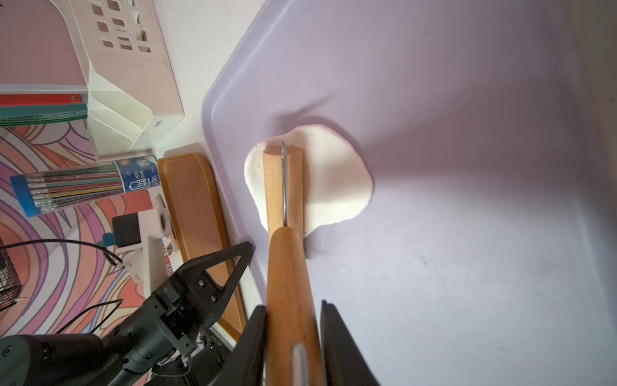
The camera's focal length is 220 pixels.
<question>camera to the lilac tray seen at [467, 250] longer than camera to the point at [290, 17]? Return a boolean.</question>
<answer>False</answer>
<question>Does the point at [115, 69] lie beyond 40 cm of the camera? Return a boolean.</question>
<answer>False</answer>
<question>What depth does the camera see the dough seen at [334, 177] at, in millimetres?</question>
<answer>160</answer>
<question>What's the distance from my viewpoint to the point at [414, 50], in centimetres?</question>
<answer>10.9</answer>
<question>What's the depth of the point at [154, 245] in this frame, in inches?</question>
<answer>9.8</answer>
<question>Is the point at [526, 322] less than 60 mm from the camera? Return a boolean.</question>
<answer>False</answer>
